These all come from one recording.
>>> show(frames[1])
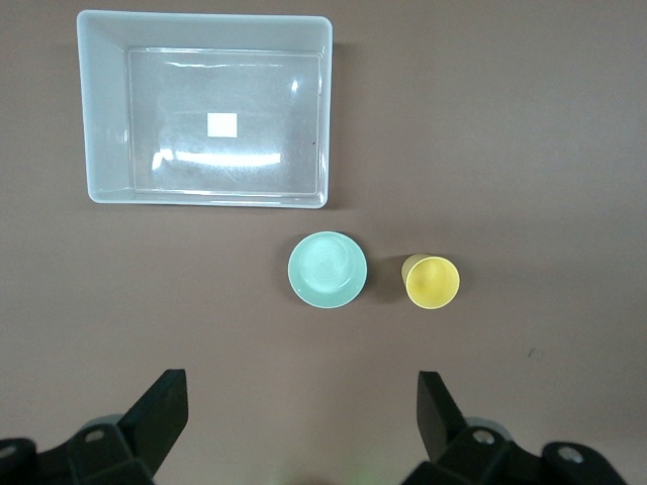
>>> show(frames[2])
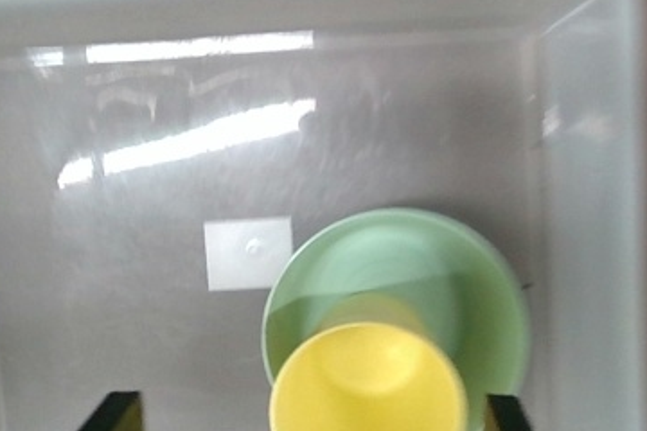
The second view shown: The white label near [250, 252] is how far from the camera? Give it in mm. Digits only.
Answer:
365
